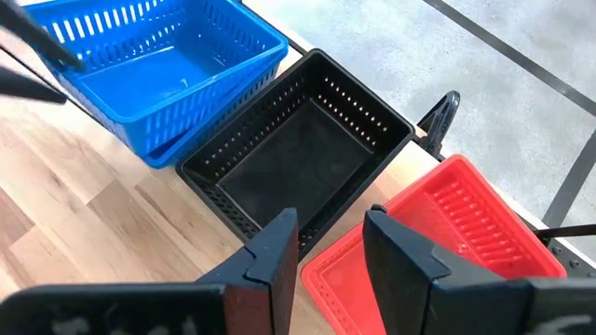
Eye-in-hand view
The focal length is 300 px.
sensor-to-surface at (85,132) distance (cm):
33.3
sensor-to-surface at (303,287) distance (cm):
30.5
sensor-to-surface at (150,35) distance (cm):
31.2
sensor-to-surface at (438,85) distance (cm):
147.8
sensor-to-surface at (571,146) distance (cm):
146.5
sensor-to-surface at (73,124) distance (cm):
33.5
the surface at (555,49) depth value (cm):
165.3
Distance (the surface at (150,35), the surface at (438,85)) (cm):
145.3
